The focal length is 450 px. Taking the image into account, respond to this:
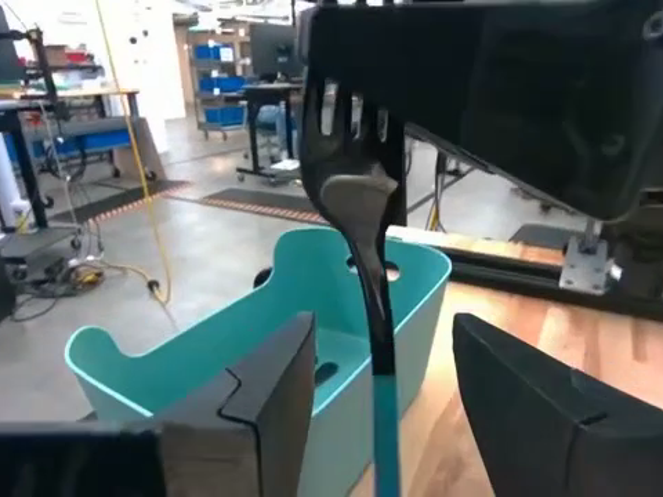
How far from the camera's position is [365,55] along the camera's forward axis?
9.3 centimetres

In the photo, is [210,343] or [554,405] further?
[210,343]

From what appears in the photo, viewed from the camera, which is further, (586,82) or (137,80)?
(137,80)

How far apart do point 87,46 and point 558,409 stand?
17.424ft

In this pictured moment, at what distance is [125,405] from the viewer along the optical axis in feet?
0.745

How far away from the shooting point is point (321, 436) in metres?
0.228

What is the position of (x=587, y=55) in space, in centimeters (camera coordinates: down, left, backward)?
(-4.2, -5.6, -9.5)

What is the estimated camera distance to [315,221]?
11.674 ft

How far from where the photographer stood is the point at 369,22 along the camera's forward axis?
0.300 feet

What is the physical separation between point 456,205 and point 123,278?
2481mm

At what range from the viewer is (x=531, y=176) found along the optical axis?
0.103 meters

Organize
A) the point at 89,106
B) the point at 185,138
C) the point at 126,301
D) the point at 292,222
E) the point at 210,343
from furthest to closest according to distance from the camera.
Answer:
the point at 185,138 → the point at 89,106 → the point at 292,222 → the point at 126,301 → the point at 210,343

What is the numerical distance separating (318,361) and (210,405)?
394 mm

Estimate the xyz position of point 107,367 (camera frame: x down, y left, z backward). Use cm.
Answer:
(8.2, 15.4, -31.0)

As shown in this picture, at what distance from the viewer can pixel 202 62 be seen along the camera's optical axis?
5.393 metres

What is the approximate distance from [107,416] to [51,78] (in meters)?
3.195

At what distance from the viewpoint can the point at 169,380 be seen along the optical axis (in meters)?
0.361
